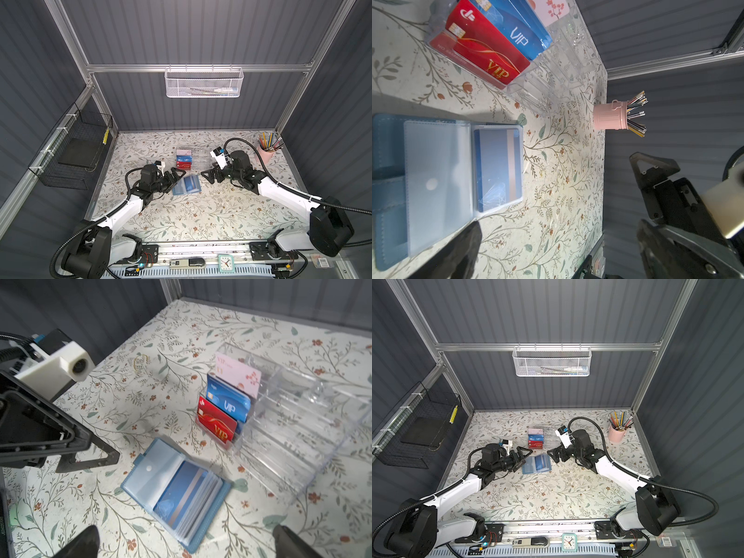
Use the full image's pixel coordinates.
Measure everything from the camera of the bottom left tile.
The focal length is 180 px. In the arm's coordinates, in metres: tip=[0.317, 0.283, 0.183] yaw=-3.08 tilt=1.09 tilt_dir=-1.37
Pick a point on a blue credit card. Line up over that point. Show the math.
Blue credit card: at (179, 496)
Where the gripper would land: (221, 552)
Error right in the image: about -0.051 m
Error up in the image: about 0.065 m
Image right, in the arm's axes = (cos(yaw), sin(yaw)) = (cos(-3.08), sin(-3.08)) = (-0.998, -0.062)
Image up, in the arm's axes = (-sin(yaw), cos(yaw)) = (0.062, -0.998)
Move = error right * image right + error up * image up = -0.051 * (-0.998, -0.062) + 0.065 * (0.062, -0.998) = (0.055, -0.062) m
Goal = tip + move = (0.317, 0.283) + (0.055, -0.062) = (0.372, 0.221) m
Distance to move = sqrt(0.055^2 + (-0.062)^2) = 0.083 m
Lined up to begin with (within 0.02 m)? 0.083 >= 0.02, so no
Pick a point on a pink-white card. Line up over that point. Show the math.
Pink-white card: at (238, 374)
Where the gripper would land: (221, 552)
Error right in the image: about 0.059 m
Error up in the image: about 0.206 m
Image right, in the arm's axes = (cos(yaw), sin(yaw)) = (cos(-3.08), sin(-3.08)) = (-0.998, -0.062)
Image up, in the arm's axes = (-sin(yaw), cos(yaw)) = (0.062, -0.998)
Move = error right * image right + error up * image up = 0.059 * (-0.998, -0.062) + 0.206 * (0.062, -0.998) = (-0.046, -0.209) m
Goal = tip + move = (0.317, 0.283) + (-0.046, -0.209) = (0.271, 0.074) m
Distance to move = sqrt((-0.046)^2 + (-0.209)^2) = 0.214 m
Lined up to begin with (within 0.02 m)? 0.214 >= 0.02, so no
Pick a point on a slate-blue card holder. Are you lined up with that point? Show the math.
Slate-blue card holder: at (214, 513)
Where the gripper would land: (221, 552)
Error right in the image: about -0.005 m
Error up in the image: about 0.044 m
Image right, in the arm's axes = (cos(yaw), sin(yaw)) = (cos(-3.08), sin(-3.08)) = (-0.998, -0.062)
Image up, in the arm's axes = (-sin(yaw), cos(yaw)) = (0.062, -0.998)
Move = error right * image right + error up * image up = -0.005 * (-0.998, -0.062) + 0.044 * (0.062, -0.998) = (0.008, -0.044) m
Goal = tip + move = (0.317, 0.283) + (0.008, -0.044) = (0.325, 0.239) m
Distance to move = sqrt(0.008^2 + (-0.044)^2) = 0.045 m
Lined up (within 0.02 m)? 0.045 >= 0.02, so no
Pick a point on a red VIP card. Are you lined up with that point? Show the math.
Red VIP card: at (217, 426)
Where the gripper would land: (221, 552)
Error right in the image: about 0.016 m, ignoring height (the point only appears left of the landing spot because of the viewpoint)
Error up in the image: about 0.165 m
Image right, in the arm's axes = (cos(yaw), sin(yaw)) = (cos(-3.08), sin(-3.08)) = (-0.998, -0.062)
Image up, in the arm's axes = (-sin(yaw), cos(yaw)) = (0.062, -0.998)
Move = error right * image right + error up * image up = 0.016 * (-0.998, -0.062) + 0.165 * (0.062, -0.998) = (-0.006, -0.166) m
Goal = tip + move = (0.317, 0.283) + (-0.006, -0.166) = (0.311, 0.117) m
Distance to move = sqrt((-0.006)^2 + (-0.166)^2) = 0.166 m
Lined up (within 0.02 m)? 0.166 >= 0.02, so no
